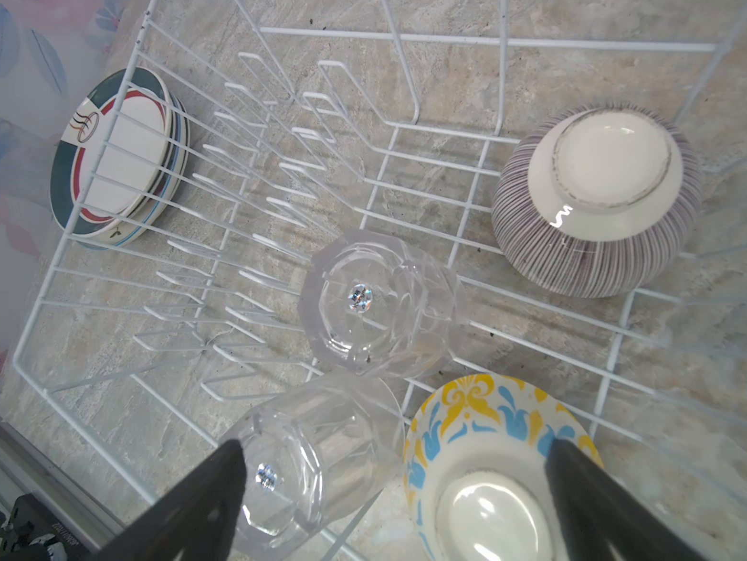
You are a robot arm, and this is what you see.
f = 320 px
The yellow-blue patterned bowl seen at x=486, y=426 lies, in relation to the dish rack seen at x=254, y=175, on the right side of it in the image.
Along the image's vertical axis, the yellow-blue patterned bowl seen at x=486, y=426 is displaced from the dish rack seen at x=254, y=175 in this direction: down.
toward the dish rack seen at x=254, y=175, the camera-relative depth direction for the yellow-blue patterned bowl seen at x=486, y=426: farther
